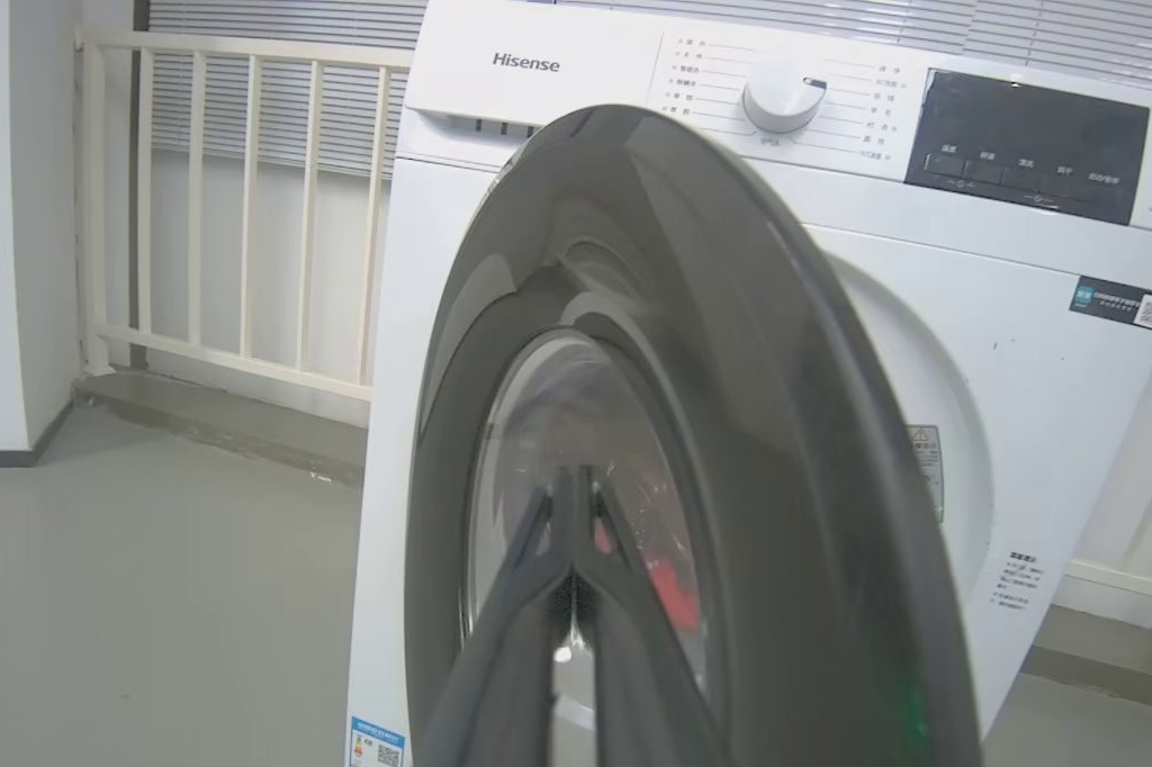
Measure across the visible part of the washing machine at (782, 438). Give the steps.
True span ~ 58.4 cm
Endpoints: (376, 393), (1103, 475)
Span in pixels = sqrt((1103 - 376)**2 + (475 - 393)**2) = 732 px
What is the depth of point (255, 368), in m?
1.14
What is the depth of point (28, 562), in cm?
82.3
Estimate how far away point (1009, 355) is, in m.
0.39
